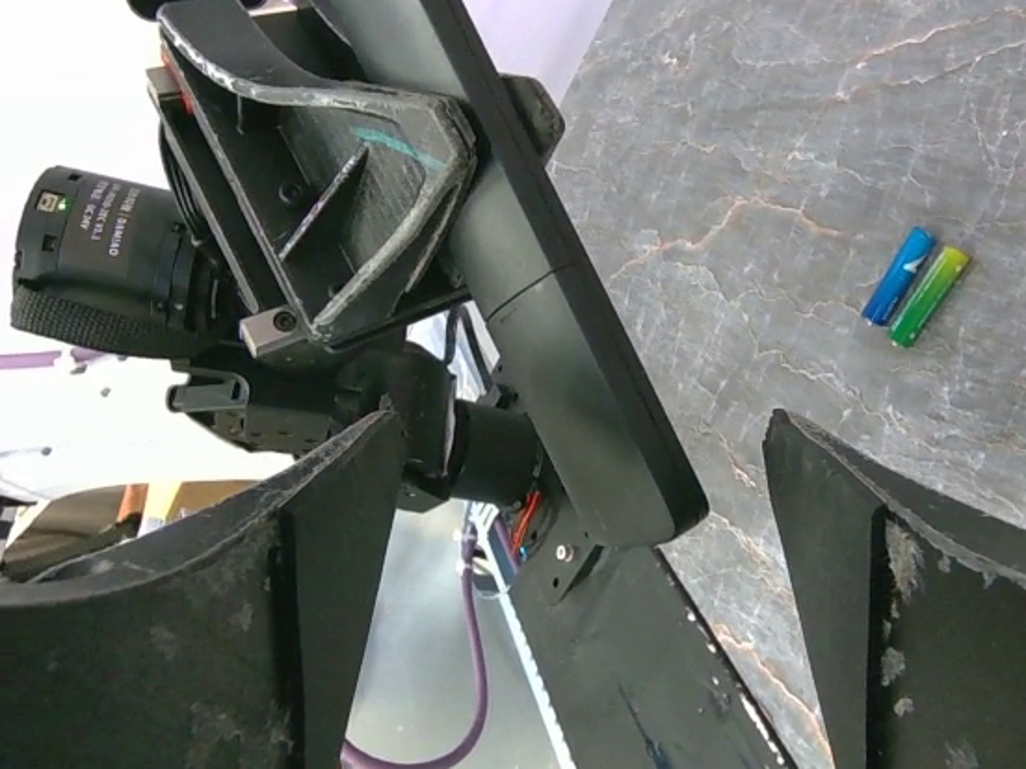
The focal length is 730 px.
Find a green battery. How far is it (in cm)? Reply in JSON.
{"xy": [952, 262], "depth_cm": 28.1}
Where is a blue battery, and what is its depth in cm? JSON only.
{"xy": [919, 244], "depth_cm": 29.4}
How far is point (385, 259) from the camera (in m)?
0.16
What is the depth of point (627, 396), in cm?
13.7
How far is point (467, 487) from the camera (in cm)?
44.3
